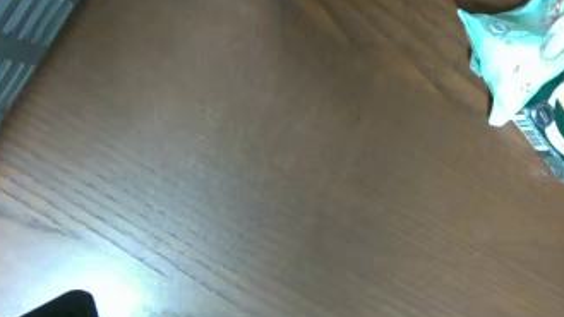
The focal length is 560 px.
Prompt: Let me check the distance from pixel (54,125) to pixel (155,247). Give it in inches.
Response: They're about 3.6 in apart.

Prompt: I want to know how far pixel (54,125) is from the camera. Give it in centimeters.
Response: Roughly 34.4 cm from the viewpoint.

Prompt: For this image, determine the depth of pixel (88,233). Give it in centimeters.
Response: Roughly 34.9 cm.

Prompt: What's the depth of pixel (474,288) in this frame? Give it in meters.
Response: 0.373 m from the camera.

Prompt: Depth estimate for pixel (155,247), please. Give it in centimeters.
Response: Roughly 35.3 cm.

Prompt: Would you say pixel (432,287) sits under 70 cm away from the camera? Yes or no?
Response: yes

